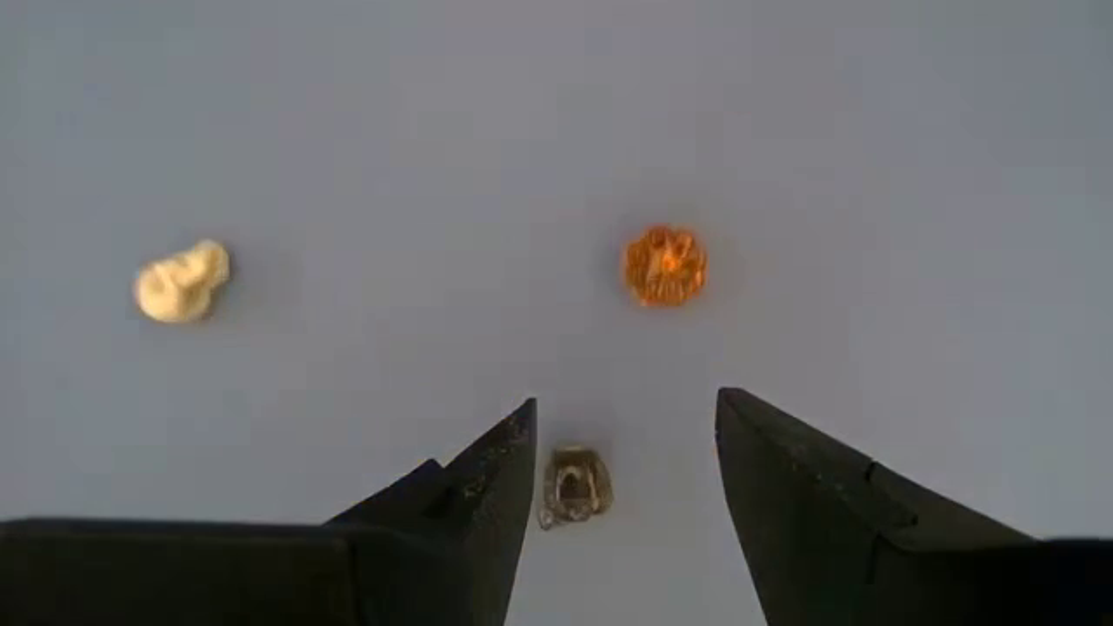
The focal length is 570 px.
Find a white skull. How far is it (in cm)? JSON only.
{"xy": [179, 284], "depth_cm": 14.4}
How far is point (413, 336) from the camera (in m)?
0.159
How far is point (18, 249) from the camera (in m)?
0.153
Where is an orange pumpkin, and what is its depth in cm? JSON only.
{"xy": [663, 263], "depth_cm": 15.4}
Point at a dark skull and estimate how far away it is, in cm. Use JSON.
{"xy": [571, 484], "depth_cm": 15.1}
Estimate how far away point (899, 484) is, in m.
0.068
